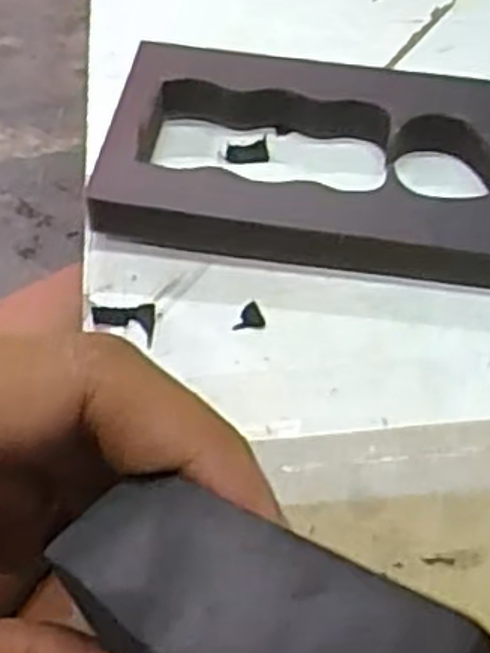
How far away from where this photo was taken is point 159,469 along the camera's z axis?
14.4 cm

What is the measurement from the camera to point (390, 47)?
36.4 centimetres

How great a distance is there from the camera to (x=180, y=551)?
0.146 metres

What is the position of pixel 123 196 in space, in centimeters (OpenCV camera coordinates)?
(-3.8, -4.1, 29.1)

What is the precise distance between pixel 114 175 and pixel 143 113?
3.4cm

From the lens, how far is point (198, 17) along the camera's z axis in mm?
390

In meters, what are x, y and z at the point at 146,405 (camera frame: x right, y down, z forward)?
(-0.015, 0.012, 0.145)

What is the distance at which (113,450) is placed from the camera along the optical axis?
0.479 ft

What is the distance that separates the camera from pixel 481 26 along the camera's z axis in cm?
36.5

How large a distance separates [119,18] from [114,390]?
280 millimetres

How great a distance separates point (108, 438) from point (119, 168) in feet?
0.551

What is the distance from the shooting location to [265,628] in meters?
0.146

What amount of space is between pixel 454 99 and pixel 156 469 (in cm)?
21.8

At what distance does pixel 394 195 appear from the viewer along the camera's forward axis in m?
0.295

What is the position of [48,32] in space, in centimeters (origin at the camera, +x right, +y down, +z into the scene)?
(-29.0, -43.4, 134.8)

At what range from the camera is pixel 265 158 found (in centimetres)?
33.0
